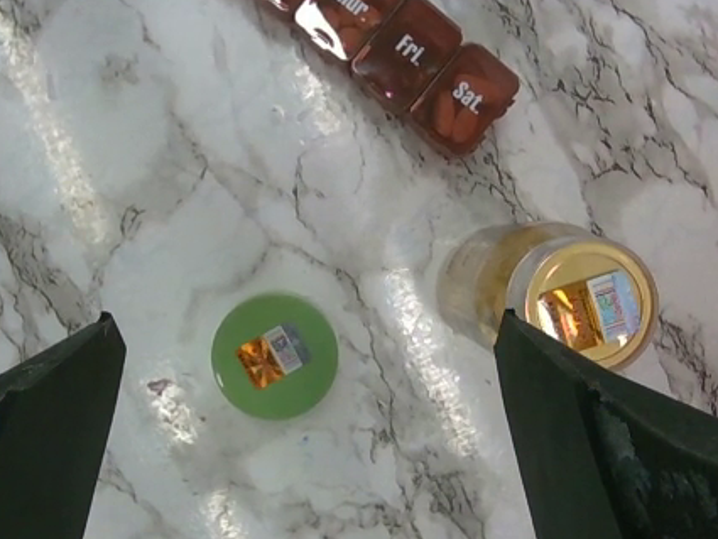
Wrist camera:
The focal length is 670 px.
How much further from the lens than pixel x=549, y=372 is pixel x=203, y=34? 15.1cm
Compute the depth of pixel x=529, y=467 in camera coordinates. 12.9cm
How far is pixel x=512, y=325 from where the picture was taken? 14.2cm
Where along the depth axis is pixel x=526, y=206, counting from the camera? 28.1cm
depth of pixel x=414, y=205 27.7cm
